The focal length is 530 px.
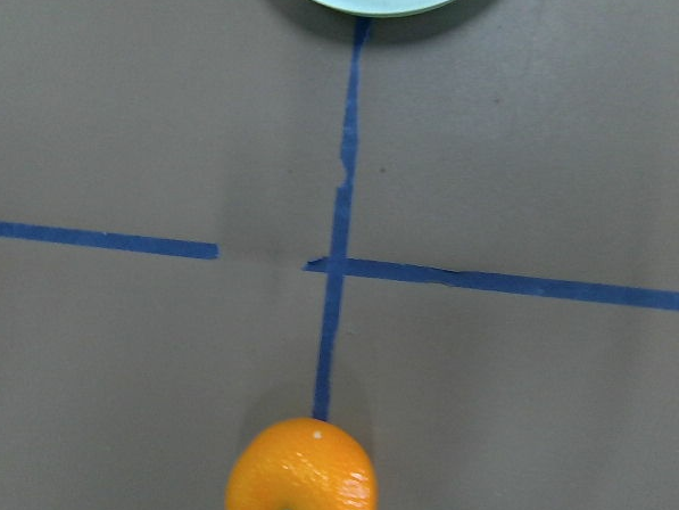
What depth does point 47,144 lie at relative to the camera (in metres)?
0.34

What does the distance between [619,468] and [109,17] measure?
1.322 feet

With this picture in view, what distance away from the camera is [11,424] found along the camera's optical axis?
0.33 meters

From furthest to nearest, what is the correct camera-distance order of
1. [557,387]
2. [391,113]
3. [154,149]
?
1. [154,149]
2. [391,113]
3. [557,387]

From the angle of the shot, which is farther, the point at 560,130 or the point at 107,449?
the point at 107,449

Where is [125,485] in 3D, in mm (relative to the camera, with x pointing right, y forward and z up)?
(-130, 317, -140)

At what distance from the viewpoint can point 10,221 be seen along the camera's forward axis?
1.117 ft

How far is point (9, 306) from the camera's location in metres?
0.34

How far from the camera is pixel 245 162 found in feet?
1.04

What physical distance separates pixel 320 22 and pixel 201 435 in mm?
257

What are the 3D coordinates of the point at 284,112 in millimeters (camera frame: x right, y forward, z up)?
(-33, 317, 86)

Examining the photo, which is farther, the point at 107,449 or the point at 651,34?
the point at 107,449

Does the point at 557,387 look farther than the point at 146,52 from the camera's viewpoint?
No

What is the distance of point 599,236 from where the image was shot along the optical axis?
0.940 feet

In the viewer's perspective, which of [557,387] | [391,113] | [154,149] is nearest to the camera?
[557,387]

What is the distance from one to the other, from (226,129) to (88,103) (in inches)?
3.79

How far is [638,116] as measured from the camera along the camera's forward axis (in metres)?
0.29

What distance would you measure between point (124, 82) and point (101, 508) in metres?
0.27

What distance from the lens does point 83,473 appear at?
0.32 metres

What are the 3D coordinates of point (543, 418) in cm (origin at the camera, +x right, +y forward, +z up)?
(11.0, 28.5, -8.8)

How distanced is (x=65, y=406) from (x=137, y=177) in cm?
15.1

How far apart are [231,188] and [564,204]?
19.2 cm

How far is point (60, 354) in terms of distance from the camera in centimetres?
32.9
